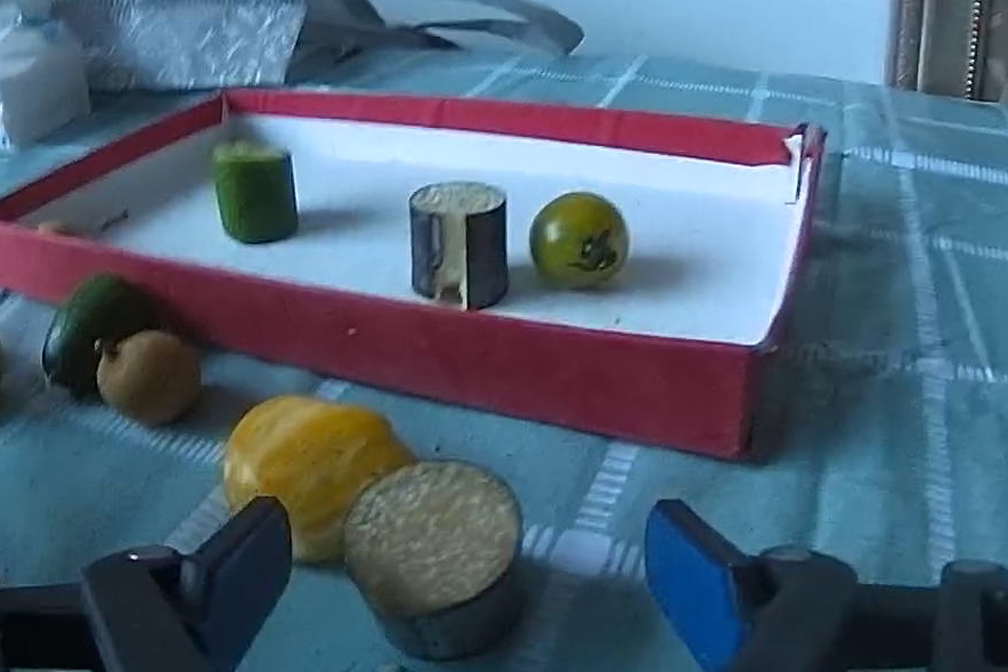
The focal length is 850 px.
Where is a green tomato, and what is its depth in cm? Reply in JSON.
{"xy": [582, 240], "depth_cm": 28.4}
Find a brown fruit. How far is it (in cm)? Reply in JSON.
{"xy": [151, 374], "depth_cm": 23.5}
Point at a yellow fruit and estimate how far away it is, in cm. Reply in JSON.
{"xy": [308, 466], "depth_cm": 19.5}
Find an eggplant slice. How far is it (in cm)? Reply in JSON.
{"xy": [433, 563], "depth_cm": 15.6}
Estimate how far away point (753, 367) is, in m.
0.200
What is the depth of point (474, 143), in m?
0.411
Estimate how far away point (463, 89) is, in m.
0.555
